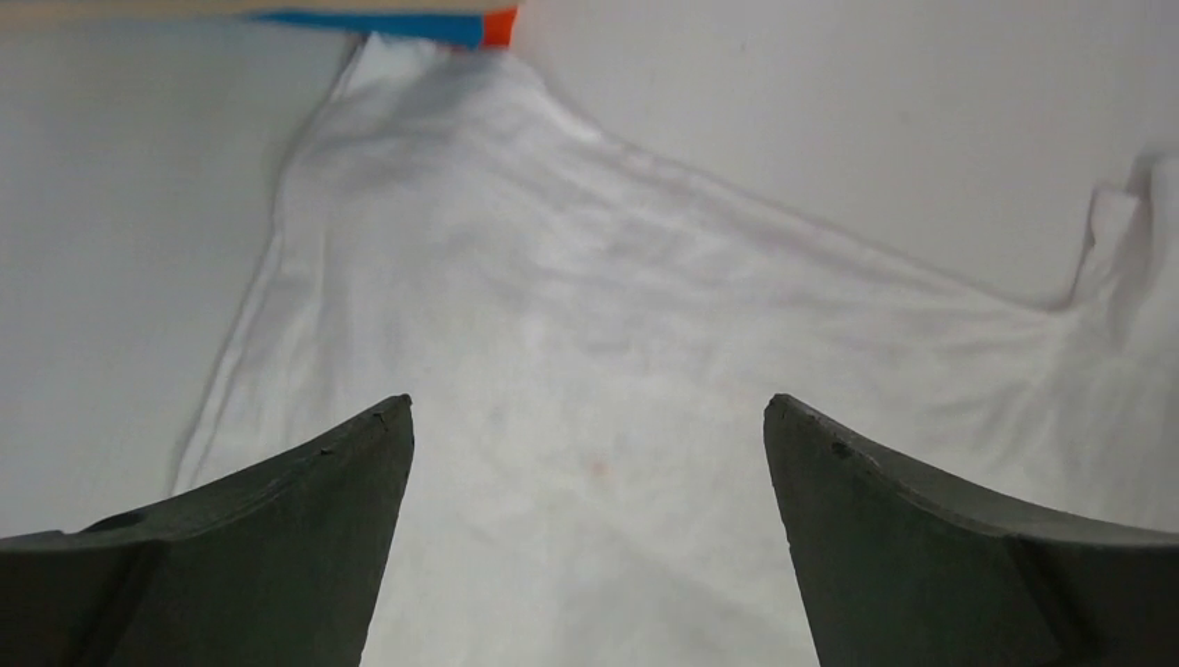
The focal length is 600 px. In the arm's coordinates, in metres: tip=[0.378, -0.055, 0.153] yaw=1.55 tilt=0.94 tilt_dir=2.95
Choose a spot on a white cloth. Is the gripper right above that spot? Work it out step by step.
White cloth: at (517, 274)
Going straight down, the gripper lands at: (522, 388)
Error right in the picture ≈ -0.002 m
Error up in the picture ≈ 0.056 m
Picture right, in the arm's axes = (cos(yaw), sin(yaw)) = (cos(1.55), sin(1.55)) = (0.021, 1.000)
Picture up, in the arm's axes = (-sin(yaw), cos(yaw)) = (-1.000, 0.021)
Move = error right × picture right + error up × picture up = -0.002 × (0.021, 1.000) + 0.056 × (-1.000, 0.021) = (-0.056, -0.001) m
Target = tip + move = (0.378, -0.055) + (-0.056, -0.001) = (0.322, -0.056) m
Length of the move = √((-0.056)² + (-0.001)²) = 0.056 m
Lined up (within 0.02 m)? 0.056 ≥ 0.02, so no
